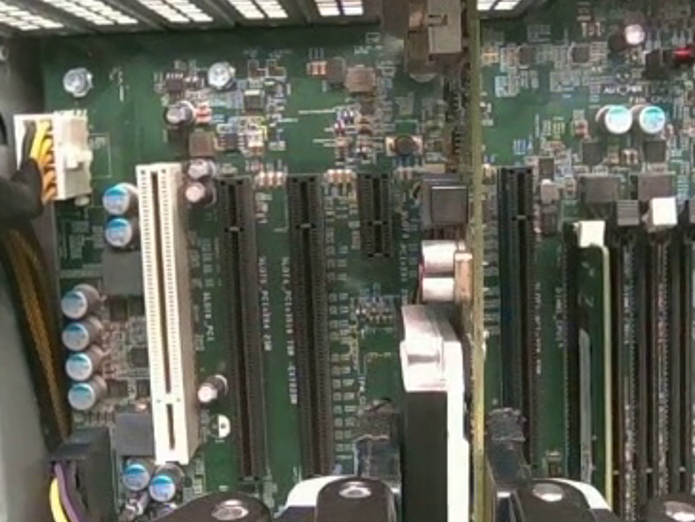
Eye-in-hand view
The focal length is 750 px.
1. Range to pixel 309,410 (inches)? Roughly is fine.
approximately 9 inches
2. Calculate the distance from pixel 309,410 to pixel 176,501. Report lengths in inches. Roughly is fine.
approximately 2 inches
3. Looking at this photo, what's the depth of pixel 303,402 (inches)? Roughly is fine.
approximately 9 inches
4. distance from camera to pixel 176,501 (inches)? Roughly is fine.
approximately 9 inches
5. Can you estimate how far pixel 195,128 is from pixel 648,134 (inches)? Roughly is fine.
approximately 5 inches
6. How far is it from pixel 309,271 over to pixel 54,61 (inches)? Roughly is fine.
approximately 4 inches
